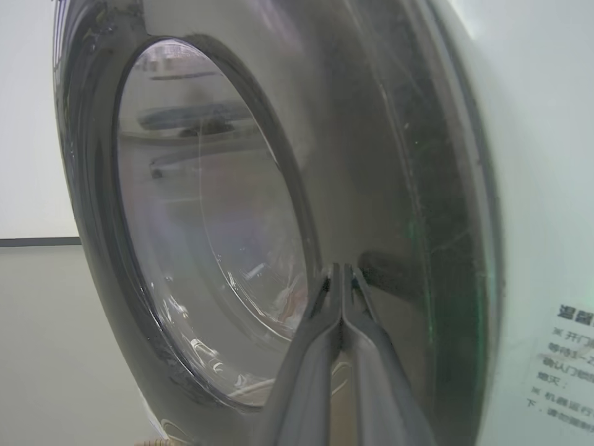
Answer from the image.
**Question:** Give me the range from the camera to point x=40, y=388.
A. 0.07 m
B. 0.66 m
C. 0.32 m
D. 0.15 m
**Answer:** B. 0.66 m

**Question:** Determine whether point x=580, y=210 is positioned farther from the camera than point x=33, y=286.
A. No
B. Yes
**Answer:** A. No

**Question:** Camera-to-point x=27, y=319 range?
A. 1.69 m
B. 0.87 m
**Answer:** B. 0.87 m

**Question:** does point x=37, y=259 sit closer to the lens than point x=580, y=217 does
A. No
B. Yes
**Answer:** A. No

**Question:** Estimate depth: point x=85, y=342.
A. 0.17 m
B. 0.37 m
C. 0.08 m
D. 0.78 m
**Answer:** D. 0.78 m

